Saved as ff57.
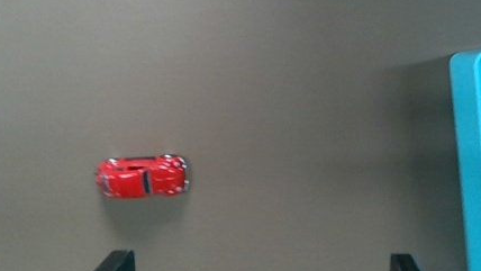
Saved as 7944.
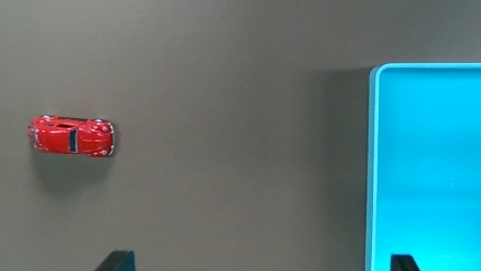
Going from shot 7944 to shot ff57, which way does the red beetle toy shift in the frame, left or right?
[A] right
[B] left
[A] right
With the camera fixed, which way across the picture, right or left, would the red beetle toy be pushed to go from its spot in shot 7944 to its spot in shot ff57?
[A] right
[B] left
[A] right
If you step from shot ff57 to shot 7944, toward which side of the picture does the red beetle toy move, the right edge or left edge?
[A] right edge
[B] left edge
[B] left edge
